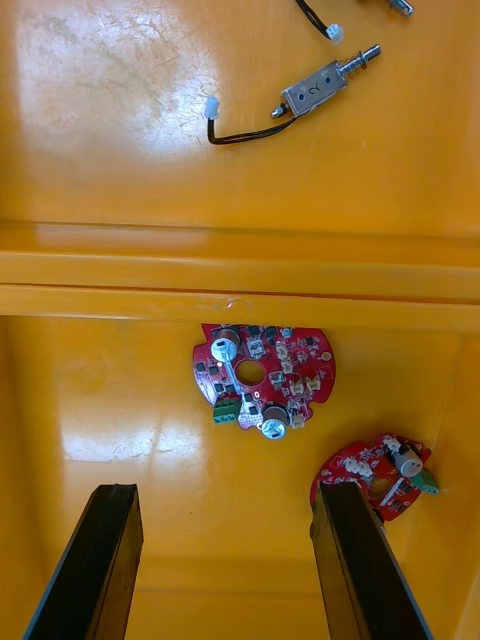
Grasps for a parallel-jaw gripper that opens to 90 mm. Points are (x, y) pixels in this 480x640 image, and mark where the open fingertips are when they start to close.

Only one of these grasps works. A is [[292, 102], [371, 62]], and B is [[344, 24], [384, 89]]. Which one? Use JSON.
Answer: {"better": "B", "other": "too_narrow"}

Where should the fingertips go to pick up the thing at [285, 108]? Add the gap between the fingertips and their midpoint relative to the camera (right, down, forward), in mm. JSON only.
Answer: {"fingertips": [[305, 53], [337, 119]], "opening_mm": 37, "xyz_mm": [49, -118, 207]}

